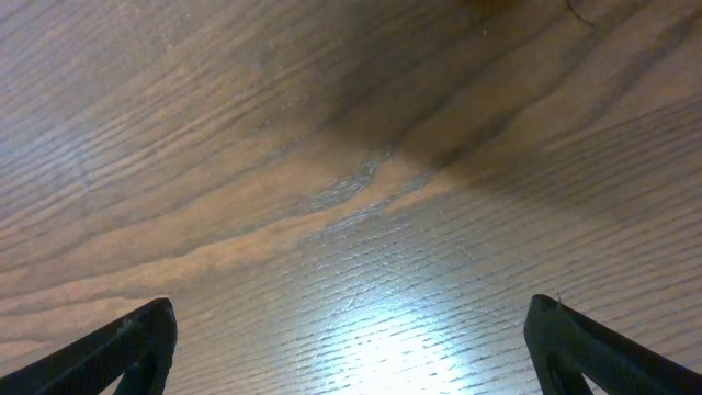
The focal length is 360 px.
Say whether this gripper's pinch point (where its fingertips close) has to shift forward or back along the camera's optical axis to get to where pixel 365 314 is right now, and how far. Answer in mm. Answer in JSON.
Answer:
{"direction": "forward", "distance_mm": 87}

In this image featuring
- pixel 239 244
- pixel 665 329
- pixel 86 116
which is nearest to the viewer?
pixel 665 329

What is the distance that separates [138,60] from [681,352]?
308 millimetres

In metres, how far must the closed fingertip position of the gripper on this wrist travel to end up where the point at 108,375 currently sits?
0.054

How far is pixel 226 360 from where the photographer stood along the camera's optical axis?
0.668ft

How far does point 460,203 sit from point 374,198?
0.041 meters

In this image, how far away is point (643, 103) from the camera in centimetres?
14.8

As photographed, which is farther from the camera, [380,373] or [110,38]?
[110,38]

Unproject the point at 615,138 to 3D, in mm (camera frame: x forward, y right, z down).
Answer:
(151, 115, -24)

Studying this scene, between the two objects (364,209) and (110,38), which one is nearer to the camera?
(364,209)

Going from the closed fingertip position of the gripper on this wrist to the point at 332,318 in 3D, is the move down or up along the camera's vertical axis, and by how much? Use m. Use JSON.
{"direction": "down", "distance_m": 0.029}

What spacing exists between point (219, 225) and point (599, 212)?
0.188 m

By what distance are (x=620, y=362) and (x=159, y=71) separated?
0.238m

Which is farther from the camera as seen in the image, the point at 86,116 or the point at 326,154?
the point at 86,116

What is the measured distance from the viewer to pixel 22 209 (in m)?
0.239

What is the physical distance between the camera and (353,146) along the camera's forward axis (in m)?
0.180

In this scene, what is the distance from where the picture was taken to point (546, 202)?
158 millimetres

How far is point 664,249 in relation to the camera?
148 millimetres

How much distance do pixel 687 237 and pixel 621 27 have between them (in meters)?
0.091

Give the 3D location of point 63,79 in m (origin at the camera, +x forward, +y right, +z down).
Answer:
(0.225, -0.182, -0.075)

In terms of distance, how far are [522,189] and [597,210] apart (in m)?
0.031

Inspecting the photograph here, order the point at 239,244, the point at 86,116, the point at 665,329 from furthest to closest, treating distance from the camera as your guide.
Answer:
the point at 86,116
the point at 239,244
the point at 665,329

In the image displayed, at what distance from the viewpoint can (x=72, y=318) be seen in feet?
0.761

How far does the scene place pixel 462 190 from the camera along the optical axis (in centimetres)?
16.7

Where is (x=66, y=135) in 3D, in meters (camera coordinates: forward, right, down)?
(0.227, -0.181, -0.039)

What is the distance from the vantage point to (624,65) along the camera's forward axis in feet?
0.488

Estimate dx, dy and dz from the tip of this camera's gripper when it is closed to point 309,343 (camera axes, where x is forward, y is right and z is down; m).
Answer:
(0.095, -0.020, 0.044)
